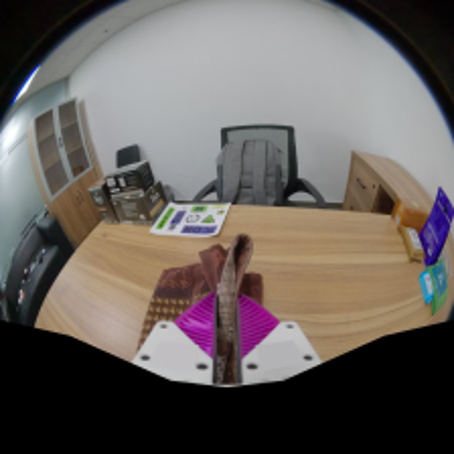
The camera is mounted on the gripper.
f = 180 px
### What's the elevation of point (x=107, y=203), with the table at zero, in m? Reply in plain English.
It's 0.086 metres up.

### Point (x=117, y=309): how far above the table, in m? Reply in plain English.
Its height is 0.000 metres.

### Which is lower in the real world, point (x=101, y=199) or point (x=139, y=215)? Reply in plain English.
It's point (x=139, y=215).

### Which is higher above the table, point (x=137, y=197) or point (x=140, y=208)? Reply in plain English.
It's point (x=137, y=197).

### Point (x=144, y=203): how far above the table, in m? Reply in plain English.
Its height is 0.074 metres.

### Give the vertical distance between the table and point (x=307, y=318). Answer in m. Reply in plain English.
It's 0.000 metres up.

